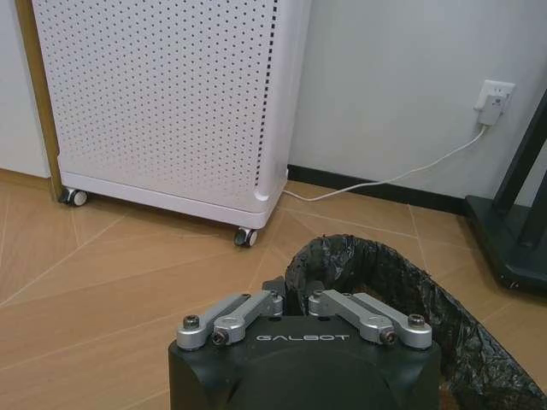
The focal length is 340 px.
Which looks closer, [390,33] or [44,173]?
[44,173]

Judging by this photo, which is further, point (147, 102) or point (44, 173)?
point (44, 173)

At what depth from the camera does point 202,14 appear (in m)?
0.636

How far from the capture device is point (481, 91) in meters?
1.002

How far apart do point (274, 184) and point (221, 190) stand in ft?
0.450

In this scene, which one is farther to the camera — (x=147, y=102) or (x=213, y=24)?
(x=147, y=102)

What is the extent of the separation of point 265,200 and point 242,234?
0.339ft

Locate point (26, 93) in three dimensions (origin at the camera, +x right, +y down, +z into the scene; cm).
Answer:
(-58.5, -27.4, 78.5)

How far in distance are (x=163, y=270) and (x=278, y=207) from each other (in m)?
0.439

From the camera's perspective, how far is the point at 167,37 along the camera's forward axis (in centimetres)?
66.7

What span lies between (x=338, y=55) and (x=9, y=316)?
3.455ft

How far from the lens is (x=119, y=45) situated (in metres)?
0.698

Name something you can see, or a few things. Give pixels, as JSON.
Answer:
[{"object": "white cord", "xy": [376, 184]}]

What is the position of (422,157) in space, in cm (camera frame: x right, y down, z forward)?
(49.6, -17.6, 113.0)

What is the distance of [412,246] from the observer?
953 mm

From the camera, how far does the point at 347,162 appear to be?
1199mm

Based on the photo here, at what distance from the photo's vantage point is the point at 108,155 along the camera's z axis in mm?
824

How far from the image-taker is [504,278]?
82.5 centimetres
